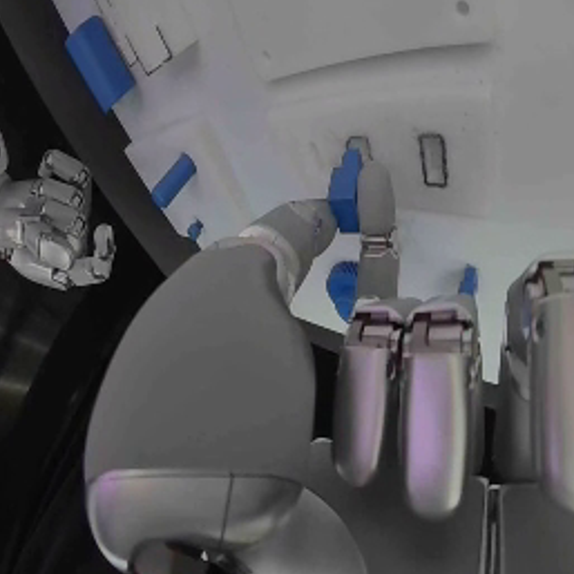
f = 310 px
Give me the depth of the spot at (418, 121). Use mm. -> approx. 112 millimetres
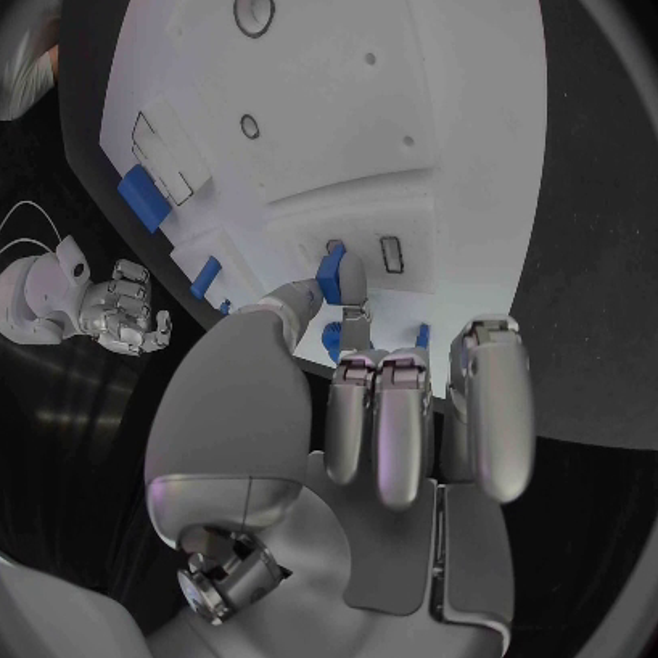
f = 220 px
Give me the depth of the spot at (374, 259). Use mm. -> approx. 134 millimetres
